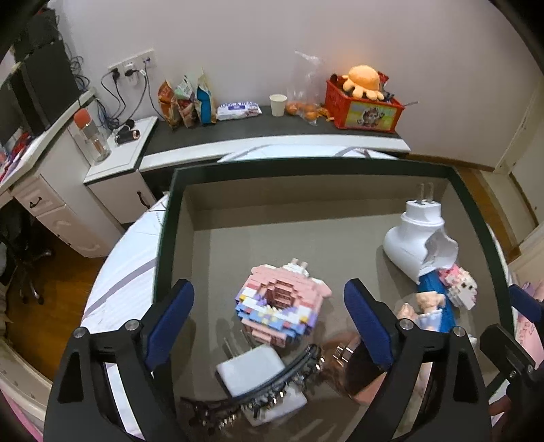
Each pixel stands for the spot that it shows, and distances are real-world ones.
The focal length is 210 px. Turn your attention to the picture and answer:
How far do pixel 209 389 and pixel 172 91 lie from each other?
981 mm

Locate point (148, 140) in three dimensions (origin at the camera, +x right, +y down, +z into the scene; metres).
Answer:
(-0.527, -0.369, 0.771)

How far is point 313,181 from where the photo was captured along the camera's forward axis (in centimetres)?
16.9

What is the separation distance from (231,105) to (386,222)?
35.66 inches

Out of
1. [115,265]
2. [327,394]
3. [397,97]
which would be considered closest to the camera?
[327,394]

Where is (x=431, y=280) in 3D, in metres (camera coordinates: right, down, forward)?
(0.141, 0.048, 0.133)

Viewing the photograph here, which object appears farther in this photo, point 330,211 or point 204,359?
point 330,211

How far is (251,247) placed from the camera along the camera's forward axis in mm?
173

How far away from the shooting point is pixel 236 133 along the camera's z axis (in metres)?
0.775

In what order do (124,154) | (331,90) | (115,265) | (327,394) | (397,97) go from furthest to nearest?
(397,97), (331,90), (124,154), (115,265), (327,394)

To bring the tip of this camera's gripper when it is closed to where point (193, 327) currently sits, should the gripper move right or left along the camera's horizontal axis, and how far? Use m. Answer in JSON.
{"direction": "left", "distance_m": 0.055}

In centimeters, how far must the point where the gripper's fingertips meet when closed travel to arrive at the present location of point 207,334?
6.4

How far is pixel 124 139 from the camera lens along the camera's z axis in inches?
27.90

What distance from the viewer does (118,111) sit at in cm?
74.0

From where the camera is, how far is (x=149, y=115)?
2.723ft

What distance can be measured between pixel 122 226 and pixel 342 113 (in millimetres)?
1237

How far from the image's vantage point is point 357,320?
88mm

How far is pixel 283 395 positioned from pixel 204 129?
91.5cm

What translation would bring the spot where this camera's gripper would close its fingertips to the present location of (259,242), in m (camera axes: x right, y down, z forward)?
(-0.006, -0.019, 0.045)

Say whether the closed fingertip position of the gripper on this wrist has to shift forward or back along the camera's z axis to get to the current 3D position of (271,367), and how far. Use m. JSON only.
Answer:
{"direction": "back", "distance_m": 0.026}

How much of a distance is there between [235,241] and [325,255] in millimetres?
77

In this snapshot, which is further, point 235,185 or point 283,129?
point 283,129

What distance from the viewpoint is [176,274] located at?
0.429ft

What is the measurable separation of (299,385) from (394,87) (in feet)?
4.233

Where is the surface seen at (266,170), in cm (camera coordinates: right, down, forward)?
(-0.1, -4.1, 15.7)

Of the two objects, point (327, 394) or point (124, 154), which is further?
point (124, 154)

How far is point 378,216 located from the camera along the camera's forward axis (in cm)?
18.9
